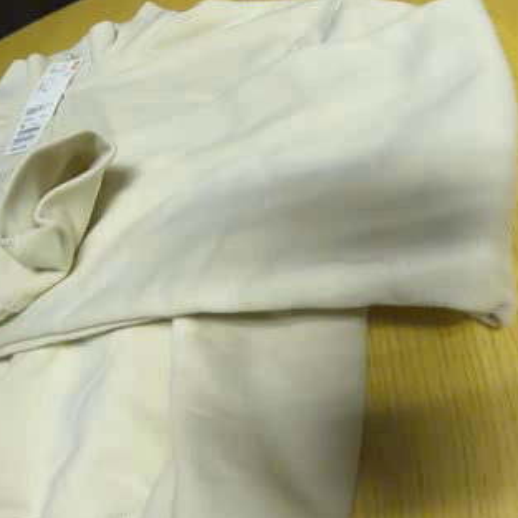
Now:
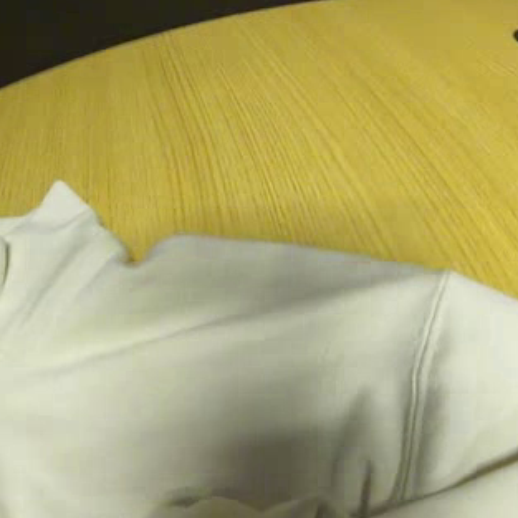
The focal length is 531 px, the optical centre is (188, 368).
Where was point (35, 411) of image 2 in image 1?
[127, 78]
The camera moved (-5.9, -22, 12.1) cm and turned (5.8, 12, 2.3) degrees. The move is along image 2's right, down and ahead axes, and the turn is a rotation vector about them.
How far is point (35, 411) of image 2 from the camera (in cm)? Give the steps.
In image 1: (127, 78)
Lens distortion: too large to triangulate
Depth by eye ≈ 21.3 cm
